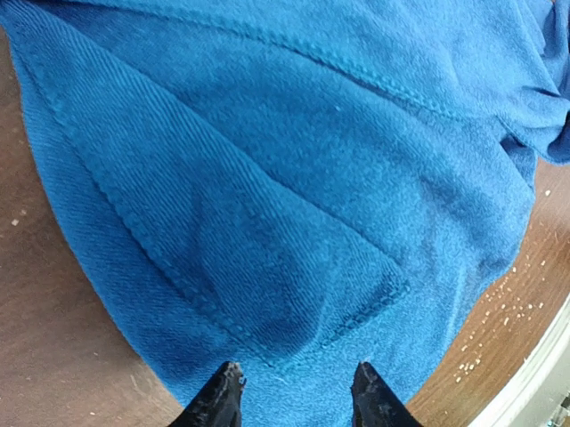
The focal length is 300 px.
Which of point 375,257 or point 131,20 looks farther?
point 375,257

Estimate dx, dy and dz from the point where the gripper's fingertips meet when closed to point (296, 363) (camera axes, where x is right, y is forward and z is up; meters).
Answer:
(0.000, 0.021, -0.005)

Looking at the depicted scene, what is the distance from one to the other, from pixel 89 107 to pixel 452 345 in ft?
0.730

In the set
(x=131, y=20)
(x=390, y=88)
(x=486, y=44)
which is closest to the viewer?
(x=131, y=20)

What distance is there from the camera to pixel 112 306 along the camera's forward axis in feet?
0.286

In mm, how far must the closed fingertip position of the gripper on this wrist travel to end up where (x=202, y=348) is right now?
36

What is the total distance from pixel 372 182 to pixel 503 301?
0.526ft

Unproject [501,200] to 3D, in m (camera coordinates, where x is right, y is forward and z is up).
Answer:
(0.107, 0.128, 0.011)

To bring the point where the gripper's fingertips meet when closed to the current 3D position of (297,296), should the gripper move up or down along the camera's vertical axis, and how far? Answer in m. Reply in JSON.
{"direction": "up", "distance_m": 0.027}

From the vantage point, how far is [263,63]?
0.091 metres

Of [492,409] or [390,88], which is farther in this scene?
[492,409]

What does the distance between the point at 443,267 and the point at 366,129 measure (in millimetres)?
86

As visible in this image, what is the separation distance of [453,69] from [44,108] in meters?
0.164

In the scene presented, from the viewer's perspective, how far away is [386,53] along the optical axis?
101mm

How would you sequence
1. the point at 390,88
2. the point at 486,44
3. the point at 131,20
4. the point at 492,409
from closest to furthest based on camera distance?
the point at 131,20 < the point at 390,88 < the point at 486,44 < the point at 492,409

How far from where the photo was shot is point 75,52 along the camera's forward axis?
6.6cm

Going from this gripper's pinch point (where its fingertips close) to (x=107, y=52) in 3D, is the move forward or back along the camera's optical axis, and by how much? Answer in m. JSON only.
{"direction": "back", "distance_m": 0.022}

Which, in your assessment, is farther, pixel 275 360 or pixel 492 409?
pixel 492 409

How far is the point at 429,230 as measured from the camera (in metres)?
0.134

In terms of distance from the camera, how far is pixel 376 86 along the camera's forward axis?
105 millimetres

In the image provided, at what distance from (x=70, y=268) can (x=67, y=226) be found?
0.056ft

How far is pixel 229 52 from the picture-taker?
0.287 feet

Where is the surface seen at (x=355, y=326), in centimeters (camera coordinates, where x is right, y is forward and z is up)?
(2.6, 11.6, -4.3)

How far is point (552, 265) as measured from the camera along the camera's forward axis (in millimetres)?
214

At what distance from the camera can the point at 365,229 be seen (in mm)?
120

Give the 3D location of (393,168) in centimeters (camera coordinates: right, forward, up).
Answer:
(4.3, 12.0, 2.3)

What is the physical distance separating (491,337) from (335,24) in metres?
0.231
